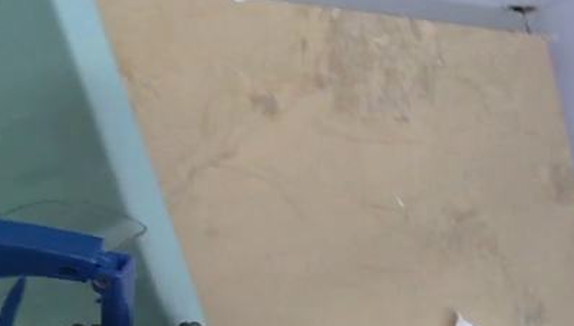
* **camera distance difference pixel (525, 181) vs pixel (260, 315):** 10 inches.
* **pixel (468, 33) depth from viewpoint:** 23 inches.
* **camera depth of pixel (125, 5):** 13 inches.
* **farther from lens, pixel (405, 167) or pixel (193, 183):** Pixel (405, 167).
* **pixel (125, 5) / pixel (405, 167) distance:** 10 inches.
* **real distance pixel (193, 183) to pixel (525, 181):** 14 inches.
